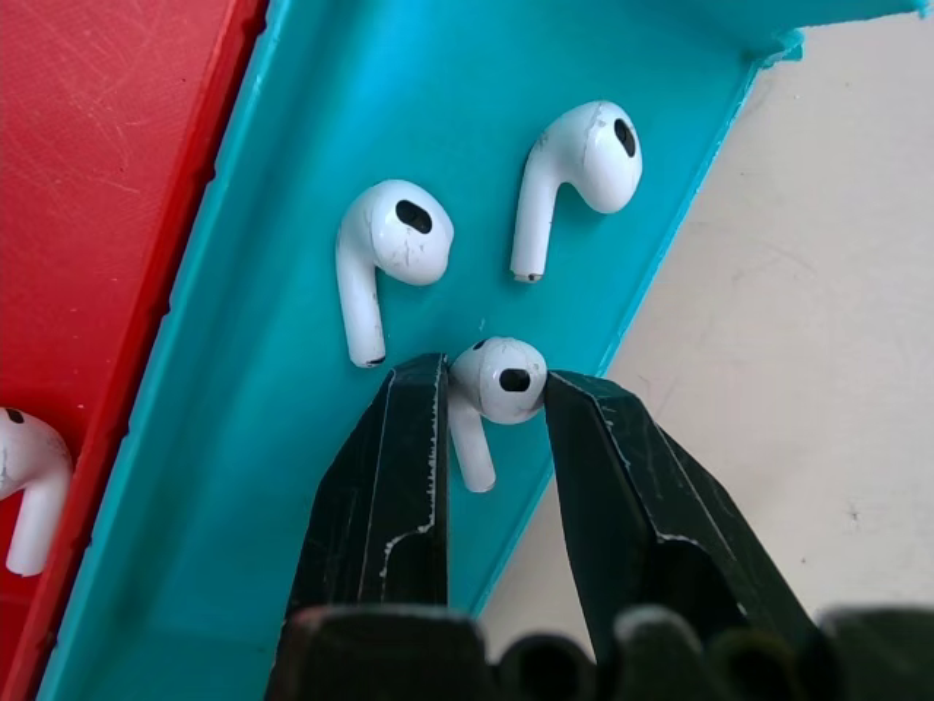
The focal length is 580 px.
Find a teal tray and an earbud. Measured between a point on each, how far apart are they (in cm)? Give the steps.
Teal tray: at (435, 95), depth ≈ 9.6 cm
Earbud: at (397, 230), depth ≈ 8.6 cm
Difference across the image ≈ 2.5 cm
Depth difference = 9.6 − 8.6 = 1.0 cm
Total distance = √(difference across the image² + depth difference²) = √(2.5² + 1.0²) = 2.7 cm
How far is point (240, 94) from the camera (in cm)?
7.2
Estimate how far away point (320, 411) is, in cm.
10.6
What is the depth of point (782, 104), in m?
0.106
